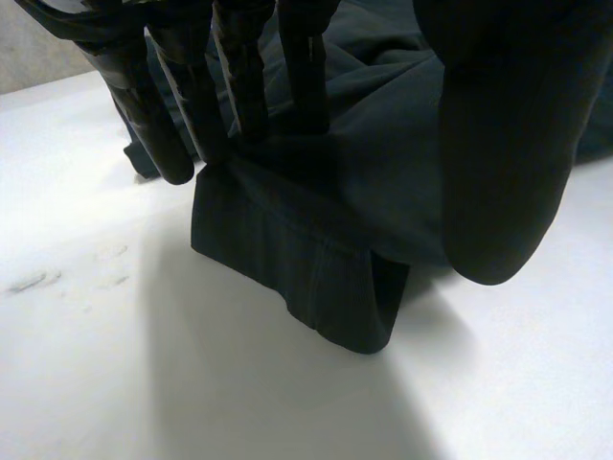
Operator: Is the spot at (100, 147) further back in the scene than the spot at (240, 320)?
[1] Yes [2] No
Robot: [1]
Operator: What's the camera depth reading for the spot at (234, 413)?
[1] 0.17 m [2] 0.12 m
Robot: [2]
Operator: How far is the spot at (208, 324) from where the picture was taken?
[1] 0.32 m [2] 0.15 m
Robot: [2]
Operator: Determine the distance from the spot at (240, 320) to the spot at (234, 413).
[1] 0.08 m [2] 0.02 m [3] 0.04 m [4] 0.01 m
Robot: [3]
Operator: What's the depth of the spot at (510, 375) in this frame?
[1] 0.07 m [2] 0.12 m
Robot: [2]
